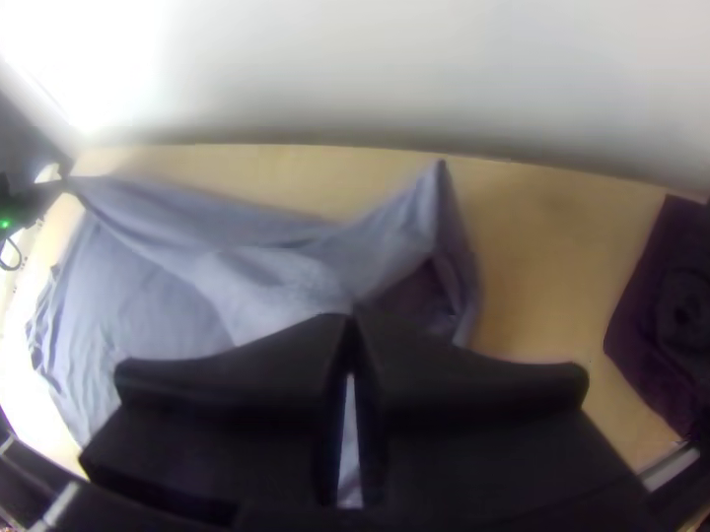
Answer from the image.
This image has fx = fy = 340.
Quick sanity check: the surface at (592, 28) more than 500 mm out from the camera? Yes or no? no
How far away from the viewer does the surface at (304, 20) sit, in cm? 31 cm
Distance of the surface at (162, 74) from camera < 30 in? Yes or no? yes
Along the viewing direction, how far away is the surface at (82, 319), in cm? 35 cm
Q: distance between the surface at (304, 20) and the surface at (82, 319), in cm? 49 cm
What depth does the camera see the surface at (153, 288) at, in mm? 333 mm
